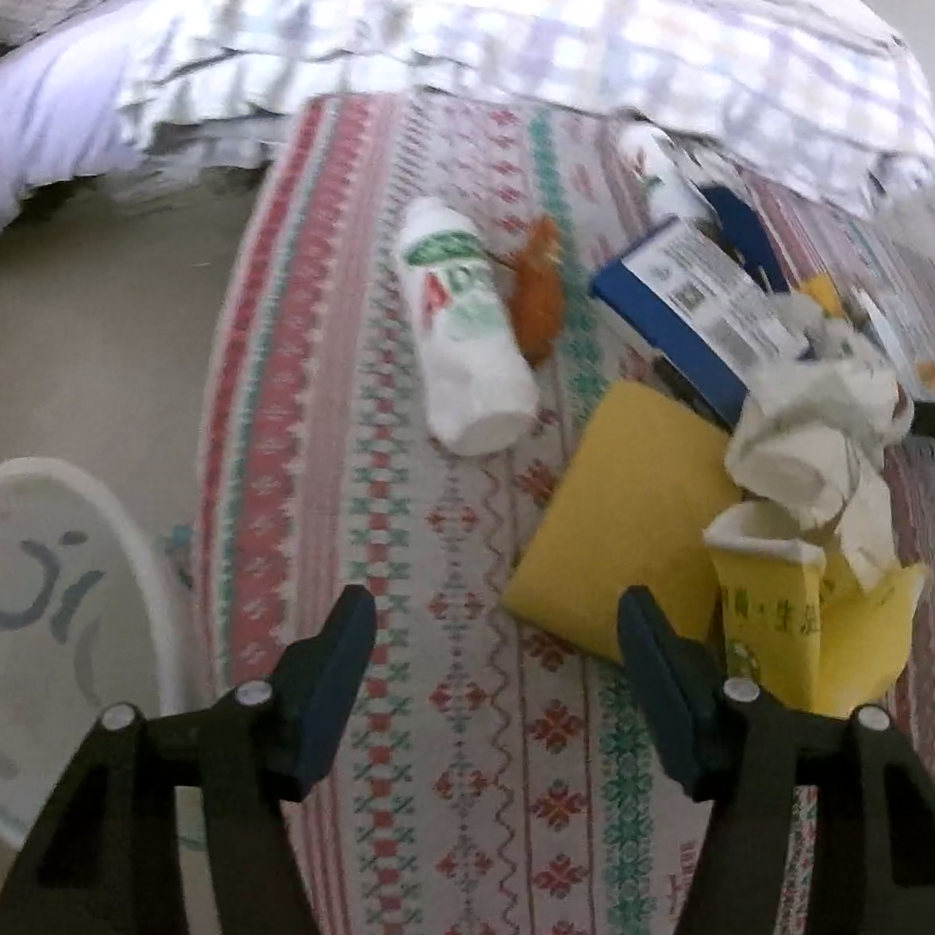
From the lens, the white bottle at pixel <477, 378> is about 14.5 cm away.
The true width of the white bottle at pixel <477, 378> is 3.2 cm.
